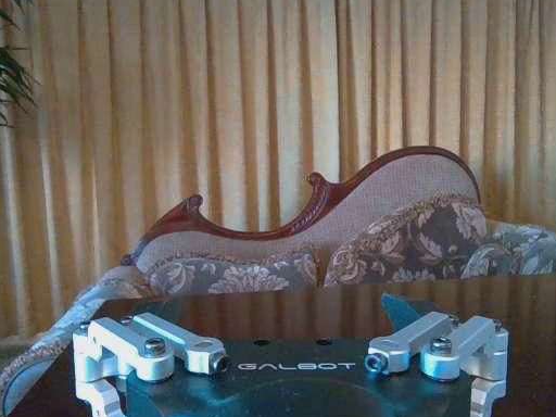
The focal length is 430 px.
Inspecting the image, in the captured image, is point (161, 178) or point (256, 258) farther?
point (161, 178)

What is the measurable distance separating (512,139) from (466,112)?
345mm

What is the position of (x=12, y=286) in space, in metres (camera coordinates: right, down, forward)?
(-1.492, 0.437, 2.336)

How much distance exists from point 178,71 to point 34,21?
0.80 m

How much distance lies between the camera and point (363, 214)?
1966 mm

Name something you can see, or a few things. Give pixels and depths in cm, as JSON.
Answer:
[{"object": "table", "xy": [520, 317], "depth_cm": 65.1}, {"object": "sofa", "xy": [368, 231], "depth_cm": 182.6}]

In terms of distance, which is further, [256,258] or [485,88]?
[485,88]

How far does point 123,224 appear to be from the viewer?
7.948 feet

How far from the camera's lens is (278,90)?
2447 mm

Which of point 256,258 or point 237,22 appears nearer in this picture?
point 256,258

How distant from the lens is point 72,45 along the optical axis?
226.3 cm

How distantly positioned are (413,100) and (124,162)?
1.74m

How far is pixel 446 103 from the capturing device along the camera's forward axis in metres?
2.62

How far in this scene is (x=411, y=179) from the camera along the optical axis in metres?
2.00

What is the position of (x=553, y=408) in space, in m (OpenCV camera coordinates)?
(0.270, 0.197, 0.430)

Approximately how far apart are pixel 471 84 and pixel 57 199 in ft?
8.30

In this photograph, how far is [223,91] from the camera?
2.40 m

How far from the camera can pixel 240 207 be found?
8.154 feet
